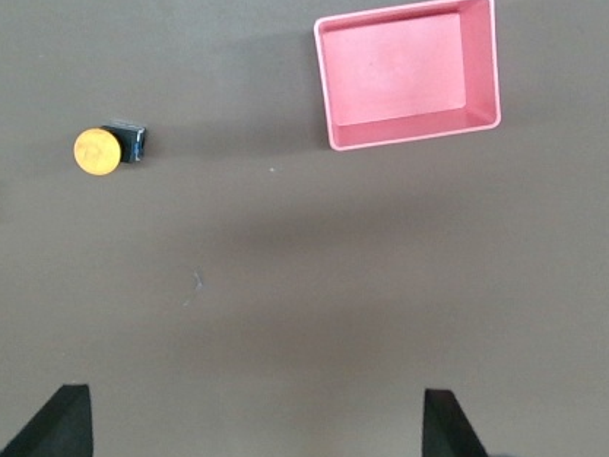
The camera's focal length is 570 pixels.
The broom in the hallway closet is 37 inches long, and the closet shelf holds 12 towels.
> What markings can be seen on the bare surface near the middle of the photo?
There are a few small, pale specks and scuff marks on the surface.
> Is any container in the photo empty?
Yes, there is an empty container in the photo.
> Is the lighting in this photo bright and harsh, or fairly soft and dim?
The lighting is fairly soft and dim.
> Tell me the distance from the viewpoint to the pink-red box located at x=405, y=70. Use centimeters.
52.1 centimeters
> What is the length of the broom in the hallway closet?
The broom is 37 inches long.
